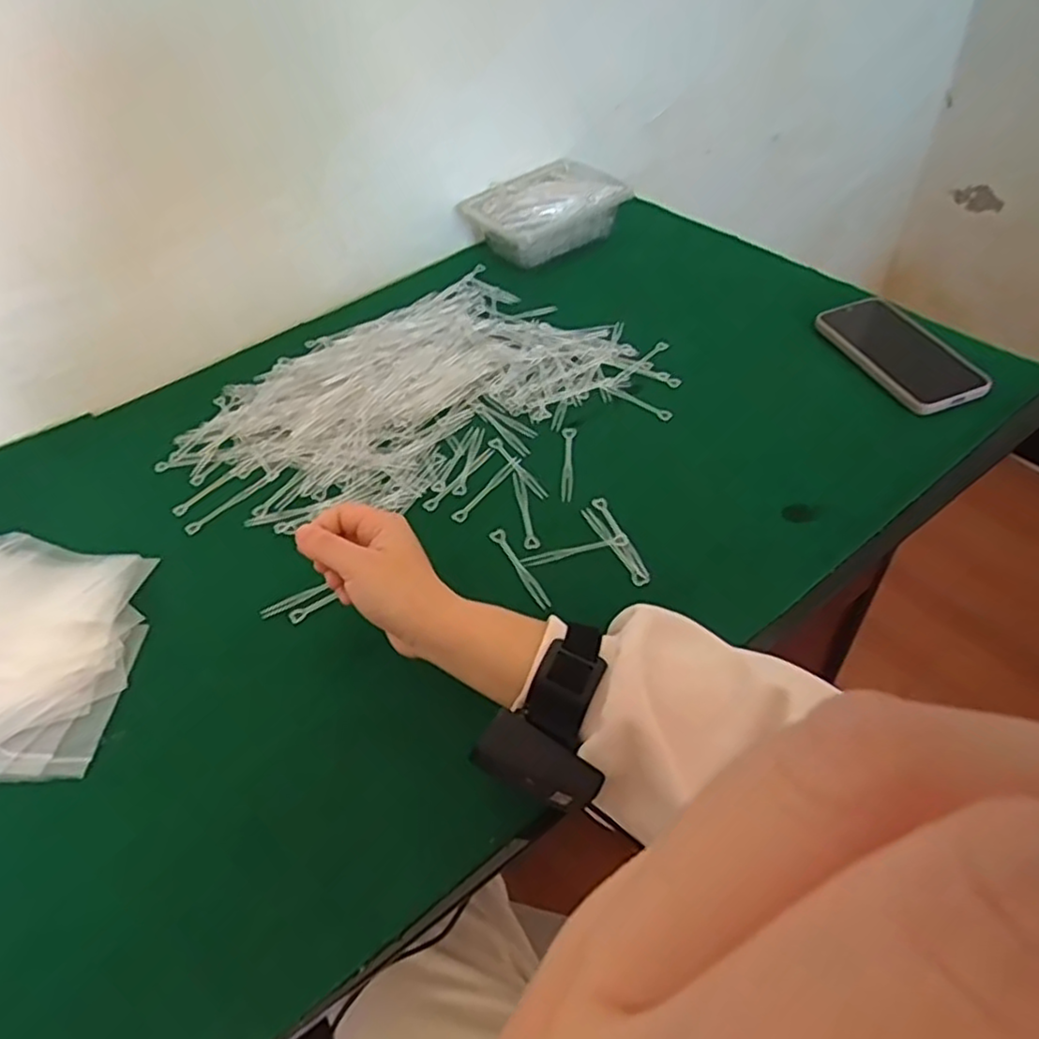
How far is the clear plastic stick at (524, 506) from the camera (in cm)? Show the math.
Edges: (517, 472), (531, 550)
Physical size ≈ 6.6 cm
Apparent size = √((531 - 517)² + (550 - 472)²) = 79 px
Focal length ≈ 710 px
Distance from the camera = focal length · physical size / apparent size = 710 · 6.6 / 79 = 59.3 cm
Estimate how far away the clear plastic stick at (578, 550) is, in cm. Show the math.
Edges: (520, 561), (631, 542)
Physical size ≈ 8.8 cm
Apparent size = √((631 - 520)² + (561 - 542)²) = 113 px
Distance from the camera = focal length · physical size / apparent size = 710 · 8.8 / 113 = 55.3 cm
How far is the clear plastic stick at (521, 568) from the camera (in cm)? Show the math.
Edges: (493, 530), (549, 610)
Physical size ≈ 7.6 cm
Apparent size = √((549 - 493)² + (610 - 530)²) = 98 px
Distance from the camera = focal length · physical size / apparent size = 710 · 7.6 / 98 = 55.1 cm
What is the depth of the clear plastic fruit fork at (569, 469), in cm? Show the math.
Edges: (569, 427), (568, 502)
Physical size ≈ 6.6 cm
Apparent size = √((569 - 568)² + (502 - 427)²) = 75 px
Distance from the camera = focal length · physical size / apparent size = 710 · 6.6 / 75 = 62.5 cm
